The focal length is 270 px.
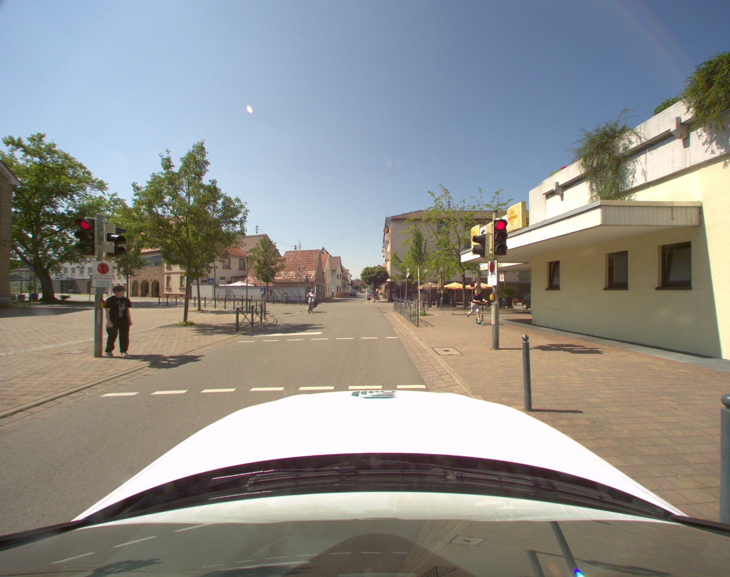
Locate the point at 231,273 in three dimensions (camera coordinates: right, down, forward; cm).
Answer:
(-2323, -218, 4587)

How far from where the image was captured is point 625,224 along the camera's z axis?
553cm

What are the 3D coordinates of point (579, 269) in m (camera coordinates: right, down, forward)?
(6.55, -0.53, 8.56)

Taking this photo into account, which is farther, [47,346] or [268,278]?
[268,278]

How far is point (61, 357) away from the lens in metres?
6.25

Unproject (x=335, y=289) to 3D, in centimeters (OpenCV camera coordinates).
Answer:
(-715, 48, 5684)

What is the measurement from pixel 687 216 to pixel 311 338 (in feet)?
30.9

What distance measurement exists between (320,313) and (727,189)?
718 inches

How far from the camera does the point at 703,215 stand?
5.48m

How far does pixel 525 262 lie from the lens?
511 inches

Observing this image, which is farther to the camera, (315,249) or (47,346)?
(315,249)

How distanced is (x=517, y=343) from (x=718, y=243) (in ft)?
13.4

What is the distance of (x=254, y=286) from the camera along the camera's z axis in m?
35.5

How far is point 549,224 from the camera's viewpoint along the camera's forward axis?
6.93m

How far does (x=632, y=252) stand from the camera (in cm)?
694

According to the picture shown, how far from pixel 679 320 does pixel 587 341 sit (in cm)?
169

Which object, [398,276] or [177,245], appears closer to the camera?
[177,245]

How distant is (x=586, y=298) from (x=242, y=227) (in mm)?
14091

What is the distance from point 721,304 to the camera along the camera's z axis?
5.24m

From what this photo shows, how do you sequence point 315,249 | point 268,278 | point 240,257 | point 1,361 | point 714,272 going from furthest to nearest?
point 240,257
point 315,249
point 268,278
point 1,361
point 714,272

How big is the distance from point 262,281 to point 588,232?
1284 inches

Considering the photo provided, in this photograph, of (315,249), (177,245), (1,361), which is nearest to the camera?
(1,361)

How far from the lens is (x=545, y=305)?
10112 millimetres
